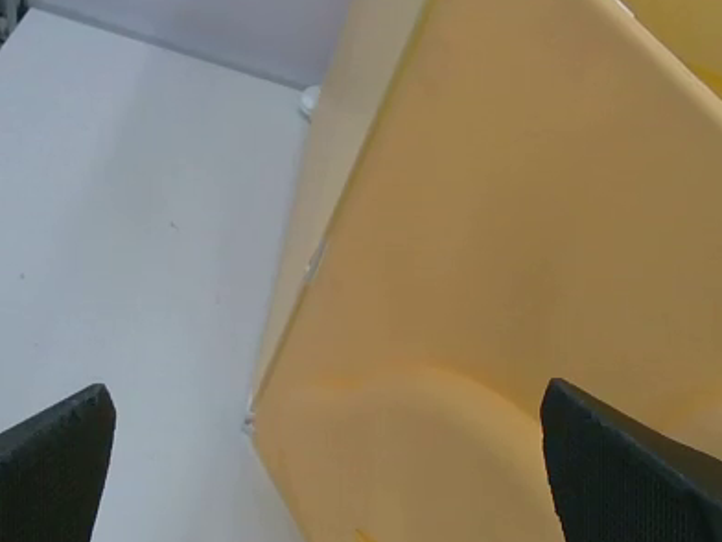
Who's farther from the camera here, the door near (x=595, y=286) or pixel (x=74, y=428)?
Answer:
door near (x=595, y=286)
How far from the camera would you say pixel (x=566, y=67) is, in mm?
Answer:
200
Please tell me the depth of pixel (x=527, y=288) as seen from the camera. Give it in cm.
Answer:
23.2
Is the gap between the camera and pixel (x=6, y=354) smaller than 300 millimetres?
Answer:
No.
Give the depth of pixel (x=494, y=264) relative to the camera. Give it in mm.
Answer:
241
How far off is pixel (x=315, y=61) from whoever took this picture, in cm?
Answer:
72.4
